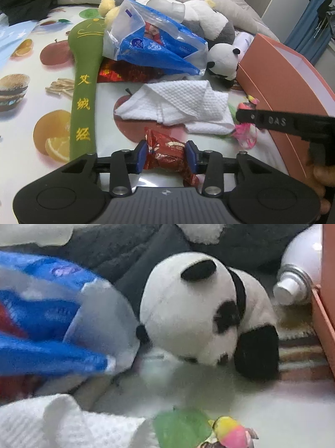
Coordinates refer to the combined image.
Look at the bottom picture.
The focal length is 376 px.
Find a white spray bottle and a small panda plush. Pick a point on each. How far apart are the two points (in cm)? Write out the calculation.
White spray bottle: at (298, 273), depth ≈ 25.3 cm
Small panda plush: at (206, 320), depth ≈ 19.0 cm
Gap in the image plane ≈ 7.7 cm
Depth gap = 25.3 - 19.0 = 6.3 cm
Distance = √(gap in the image plane² + depth gap²) = √(7.7² + 6.3²) = 9.9 cm
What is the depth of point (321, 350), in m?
0.256
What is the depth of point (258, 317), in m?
0.234
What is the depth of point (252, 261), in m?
0.277
